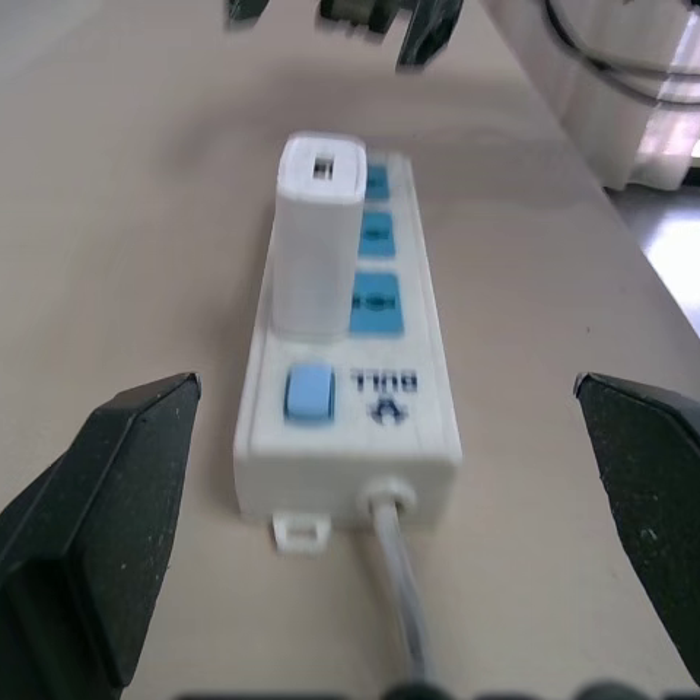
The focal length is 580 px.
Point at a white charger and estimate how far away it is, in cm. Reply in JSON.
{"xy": [315, 234], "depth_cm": 14.0}
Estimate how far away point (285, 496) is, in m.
0.150
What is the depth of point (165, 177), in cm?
29.5
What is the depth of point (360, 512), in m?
0.151
